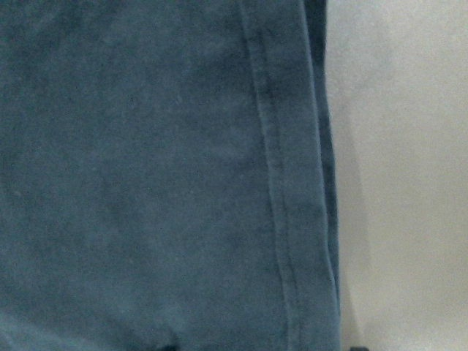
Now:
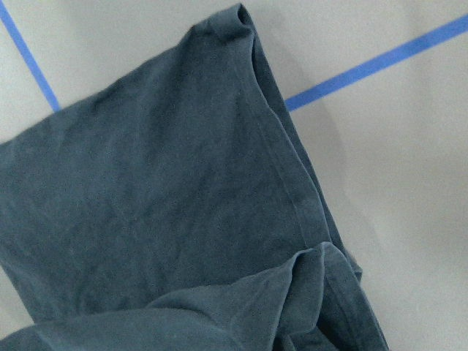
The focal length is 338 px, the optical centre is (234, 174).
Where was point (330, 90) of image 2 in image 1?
out of view
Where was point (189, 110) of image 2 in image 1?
out of view
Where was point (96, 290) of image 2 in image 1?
out of view
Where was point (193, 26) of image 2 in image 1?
out of view
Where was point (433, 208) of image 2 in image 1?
out of view
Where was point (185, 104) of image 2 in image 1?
out of view
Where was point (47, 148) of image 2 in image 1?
out of view
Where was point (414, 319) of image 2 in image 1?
[436, 39]
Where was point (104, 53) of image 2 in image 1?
out of view
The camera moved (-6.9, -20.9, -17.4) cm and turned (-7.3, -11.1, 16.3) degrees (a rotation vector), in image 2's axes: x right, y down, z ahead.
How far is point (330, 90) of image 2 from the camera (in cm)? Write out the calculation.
Match in image 1: out of view, so can't triangulate
Depth by eye ≈ 24.3 cm
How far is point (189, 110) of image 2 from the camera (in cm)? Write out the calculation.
Match in image 1: out of view, so can't triangulate
Depth by eye ≈ 26.3 cm
